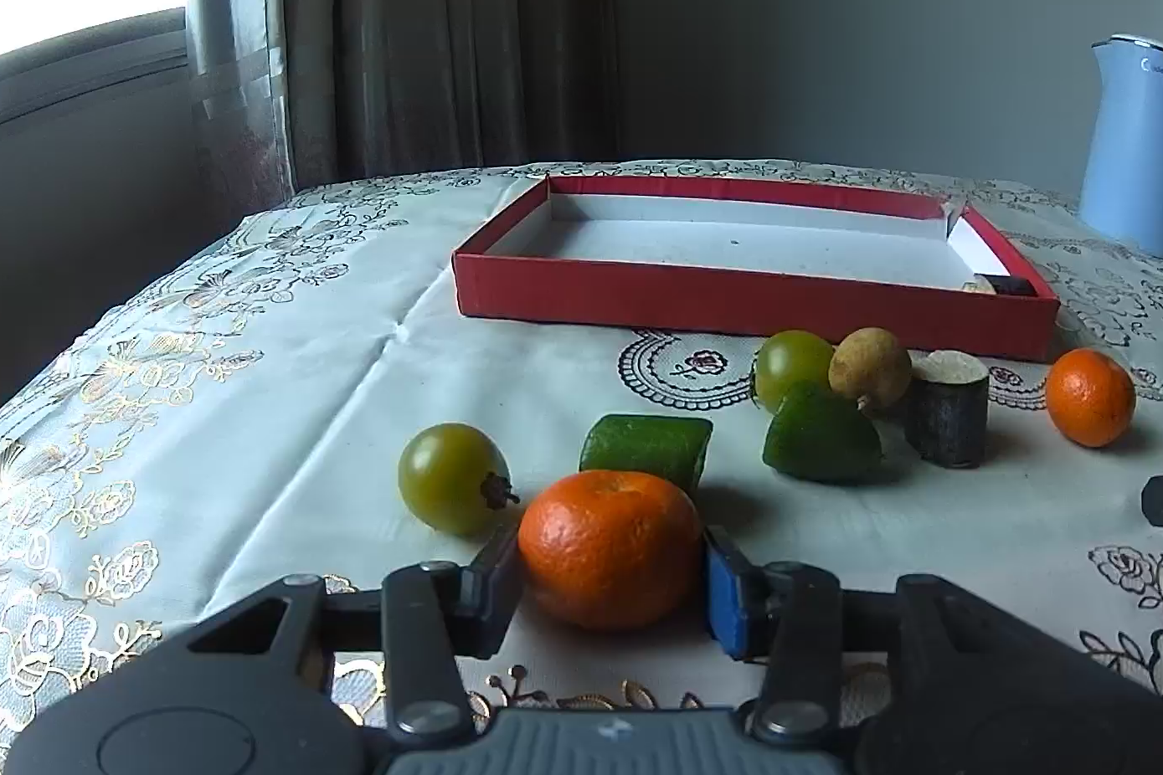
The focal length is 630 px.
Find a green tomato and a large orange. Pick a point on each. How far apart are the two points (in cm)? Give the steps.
Green tomato: pixel (452, 478), depth ≈ 17.1 cm
Large orange: pixel (611, 549), depth ≈ 13.5 cm
Offset across the image ≈ 4.6 cm
Depth offset = 17.1 − 13.5 = 3.6 cm
Distance = √(offset across the image² + depth offset²) = √(4.6² + 3.6²) = 5.8 cm
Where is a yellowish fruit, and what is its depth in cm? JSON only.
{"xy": [871, 366], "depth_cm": 19.7}
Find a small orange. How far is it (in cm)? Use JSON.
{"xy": [1090, 398], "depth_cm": 19.4}
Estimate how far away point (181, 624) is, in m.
0.143
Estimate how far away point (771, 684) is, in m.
0.067
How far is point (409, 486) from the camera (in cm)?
17.4
